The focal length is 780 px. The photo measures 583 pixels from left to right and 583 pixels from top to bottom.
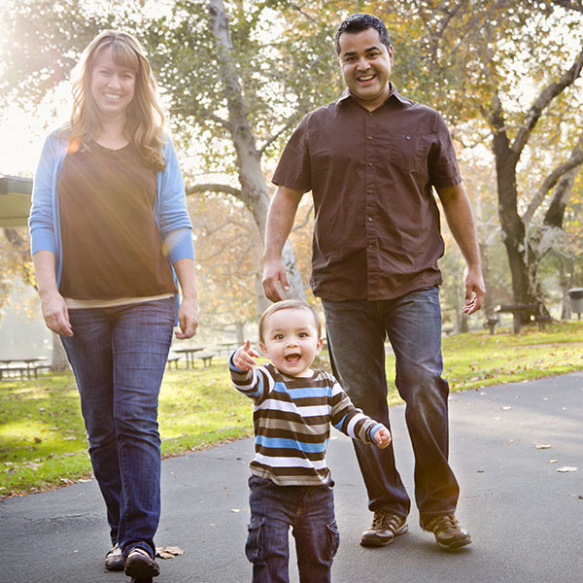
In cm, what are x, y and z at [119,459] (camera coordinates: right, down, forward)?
(-72, 70, 325)

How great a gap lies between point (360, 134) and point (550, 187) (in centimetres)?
2105

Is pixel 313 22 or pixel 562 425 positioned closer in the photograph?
pixel 562 425

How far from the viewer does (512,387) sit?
31.6ft

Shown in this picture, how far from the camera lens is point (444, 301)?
5297 cm

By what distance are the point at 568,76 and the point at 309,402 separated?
21.1 metres

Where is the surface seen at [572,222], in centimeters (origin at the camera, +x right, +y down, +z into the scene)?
(1163, -283, 3225)

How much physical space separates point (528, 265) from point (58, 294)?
21813mm

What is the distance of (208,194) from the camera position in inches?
823

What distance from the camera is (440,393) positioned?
359 cm

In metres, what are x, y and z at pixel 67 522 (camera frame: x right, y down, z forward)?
(-1.26, 1.30, 4.39)

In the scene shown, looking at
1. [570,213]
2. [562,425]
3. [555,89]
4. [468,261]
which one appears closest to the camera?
[468,261]

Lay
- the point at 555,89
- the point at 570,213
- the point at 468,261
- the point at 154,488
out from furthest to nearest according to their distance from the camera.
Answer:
the point at 570,213 → the point at 555,89 → the point at 468,261 → the point at 154,488

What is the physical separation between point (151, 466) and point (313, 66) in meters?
13.3

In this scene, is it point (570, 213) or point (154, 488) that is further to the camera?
point (570, 213)

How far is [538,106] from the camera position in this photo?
74.1 ft

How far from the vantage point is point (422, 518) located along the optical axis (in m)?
3.63

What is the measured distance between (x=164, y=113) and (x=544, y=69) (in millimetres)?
19897

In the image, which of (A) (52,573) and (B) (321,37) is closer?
(A) (52,573)

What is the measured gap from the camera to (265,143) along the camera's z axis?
17250 millimetres

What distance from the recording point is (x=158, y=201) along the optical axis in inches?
138

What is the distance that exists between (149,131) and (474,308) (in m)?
1.80

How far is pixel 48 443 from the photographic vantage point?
32.4 feet
